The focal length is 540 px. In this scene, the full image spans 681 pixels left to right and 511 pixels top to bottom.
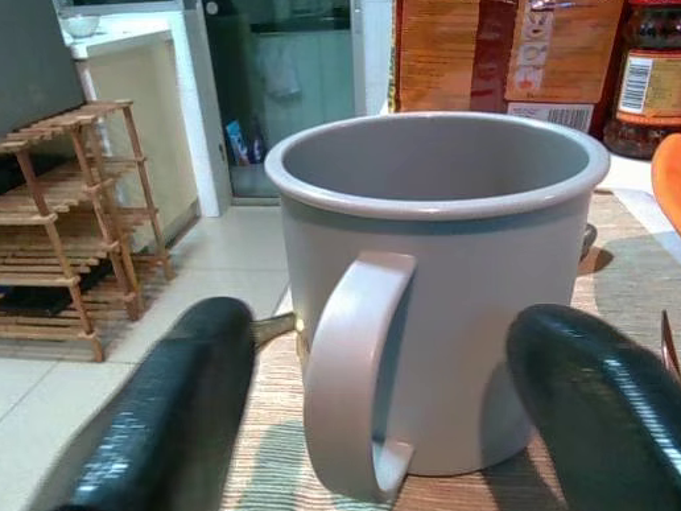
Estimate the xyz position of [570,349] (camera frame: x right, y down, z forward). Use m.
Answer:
(0.036, 0.015, 0.083)

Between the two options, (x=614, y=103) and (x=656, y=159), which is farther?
(x=614, y=103)

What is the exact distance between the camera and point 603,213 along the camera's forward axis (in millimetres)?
293

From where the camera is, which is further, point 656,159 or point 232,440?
point 656,159

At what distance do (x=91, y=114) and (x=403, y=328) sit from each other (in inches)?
58.57

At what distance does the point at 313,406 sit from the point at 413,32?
0.392 meters

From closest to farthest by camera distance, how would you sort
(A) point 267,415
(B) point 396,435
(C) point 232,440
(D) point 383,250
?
(C) point 232,440, (D) point 383,250, (B) point 396,435, (A) point 267,415

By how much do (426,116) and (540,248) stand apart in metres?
0.075

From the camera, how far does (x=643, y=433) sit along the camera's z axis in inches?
2.47

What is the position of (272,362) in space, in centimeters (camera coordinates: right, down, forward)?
(-2.5, 3.9, 19.5)

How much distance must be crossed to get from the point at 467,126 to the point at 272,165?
69 mm

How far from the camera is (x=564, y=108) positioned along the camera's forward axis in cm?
42.0

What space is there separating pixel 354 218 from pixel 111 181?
146.9cm

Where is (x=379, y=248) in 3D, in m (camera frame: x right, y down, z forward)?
(0.008, -0.001, 0.111)

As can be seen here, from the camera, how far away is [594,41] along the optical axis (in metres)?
0.393

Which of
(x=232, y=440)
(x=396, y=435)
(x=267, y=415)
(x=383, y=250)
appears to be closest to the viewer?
(x=232, y=440)

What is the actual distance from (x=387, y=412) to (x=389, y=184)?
80 millimetres

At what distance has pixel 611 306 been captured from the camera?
0.212 m

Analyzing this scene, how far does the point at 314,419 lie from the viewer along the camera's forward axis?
96mm

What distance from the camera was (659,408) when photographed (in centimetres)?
6.4

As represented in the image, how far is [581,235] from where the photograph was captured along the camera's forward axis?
0.127 meters

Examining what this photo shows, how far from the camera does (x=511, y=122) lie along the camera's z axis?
0.540 feet

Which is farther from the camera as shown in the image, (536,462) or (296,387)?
(296,387)
